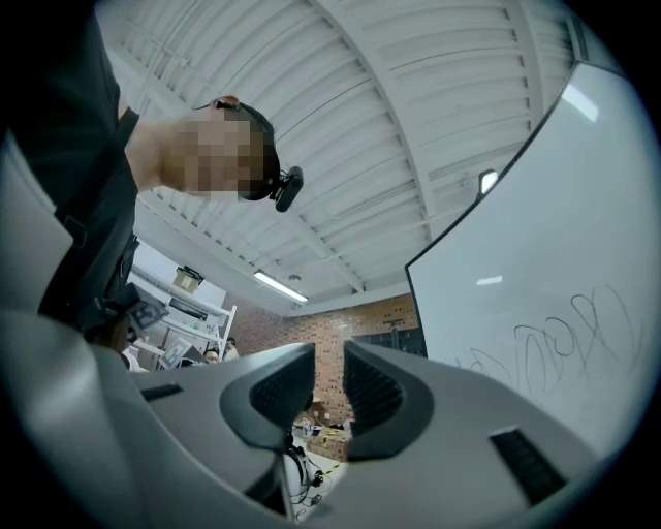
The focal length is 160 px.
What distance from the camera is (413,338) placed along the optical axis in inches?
61.33

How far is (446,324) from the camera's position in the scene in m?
0.45

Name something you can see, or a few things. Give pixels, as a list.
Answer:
- whiteboard (557, 300)

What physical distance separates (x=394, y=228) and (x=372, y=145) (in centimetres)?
114.2

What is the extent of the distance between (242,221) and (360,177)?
5.608ft

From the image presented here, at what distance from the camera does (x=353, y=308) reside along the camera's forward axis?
3.08m

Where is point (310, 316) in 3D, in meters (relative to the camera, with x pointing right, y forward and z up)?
(-0.446, 3.599, -1.296)

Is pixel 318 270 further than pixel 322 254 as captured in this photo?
Yes

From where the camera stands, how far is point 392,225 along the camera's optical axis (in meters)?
2.02

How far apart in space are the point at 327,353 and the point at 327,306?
102.9cm

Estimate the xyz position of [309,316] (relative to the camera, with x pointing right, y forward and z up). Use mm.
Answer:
(-472, 3610, -1301)

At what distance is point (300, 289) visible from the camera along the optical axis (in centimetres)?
368.1

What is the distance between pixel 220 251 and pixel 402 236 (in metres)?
3.03

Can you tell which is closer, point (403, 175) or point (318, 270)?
point (403, 175)

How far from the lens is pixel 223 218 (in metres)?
2.01

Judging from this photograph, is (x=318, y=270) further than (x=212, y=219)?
Yes

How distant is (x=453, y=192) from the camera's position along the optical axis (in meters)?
1.53

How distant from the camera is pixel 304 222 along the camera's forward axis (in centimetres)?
204.0
